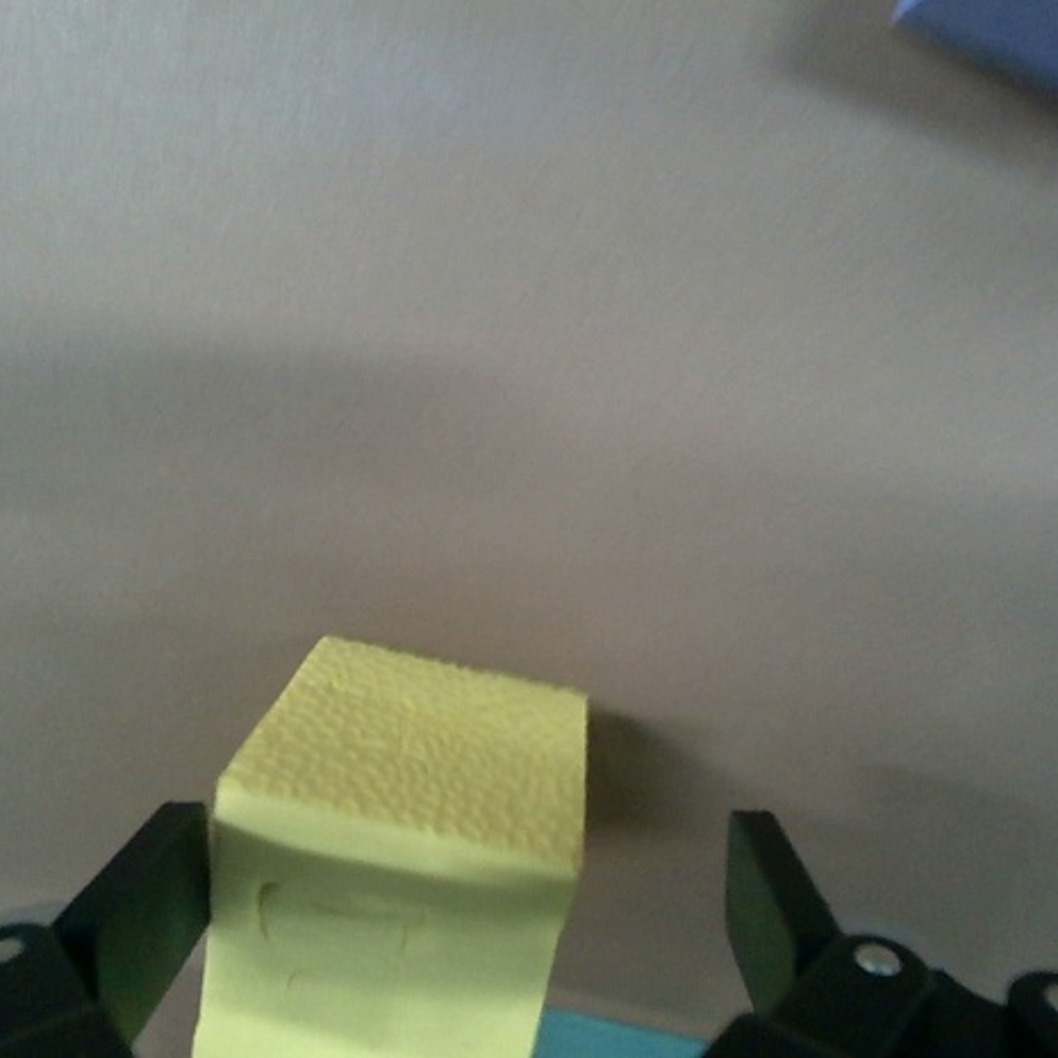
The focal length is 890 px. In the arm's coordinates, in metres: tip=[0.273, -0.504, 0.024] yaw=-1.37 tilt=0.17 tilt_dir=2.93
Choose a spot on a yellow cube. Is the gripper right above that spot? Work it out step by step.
Yellow cube: pixel (408, 865)
Where the gripper would land: (470, 855)
Error right in the picture ≈ -0.006 m
Error up in the picture ≈ 0.015 m
Picture right, in the arm's axes = (cos(yaw), sin(yaw)) = (cos(-1.37), sin(-1.37)) = (0.199, -0.980)
Picture up, in the arm's axes = (-sin(yaw), cos(yaw)) = (0.980, 0.199)
Move = error right × picture right + error up × picture up = -0.006 × (0.199, -0.980) + 0.015 × (0.980, 0.199) = (0.014, 0.009) m
Target = tip + move = (0.273, -0.504) + (0.014, 0.009) = (0.287, -0.495) m
Distance to move = √(0.014² + 0.009²) = 0.017 m
Lined up (within 0.02 m)? 0.017 < 0.02, so yes
